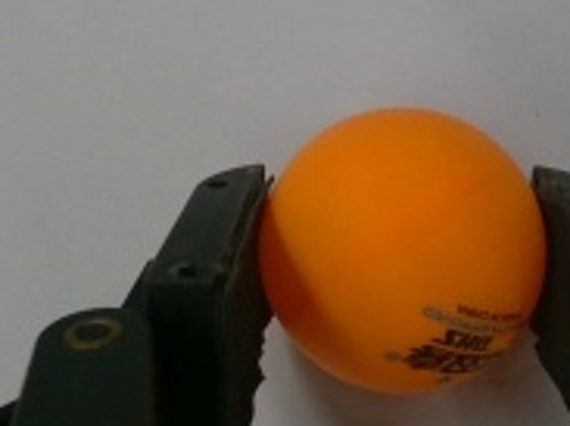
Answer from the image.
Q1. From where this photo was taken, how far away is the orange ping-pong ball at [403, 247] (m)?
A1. Around 0.076 m.

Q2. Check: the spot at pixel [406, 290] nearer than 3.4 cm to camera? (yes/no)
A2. No.

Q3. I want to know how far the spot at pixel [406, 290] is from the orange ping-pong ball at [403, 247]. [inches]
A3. Around 0.2 in.

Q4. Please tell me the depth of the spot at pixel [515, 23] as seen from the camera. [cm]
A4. Around 12.9 cm.

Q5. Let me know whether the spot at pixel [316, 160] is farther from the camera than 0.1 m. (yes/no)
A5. No.

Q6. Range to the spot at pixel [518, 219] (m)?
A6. Around 0.080 m.

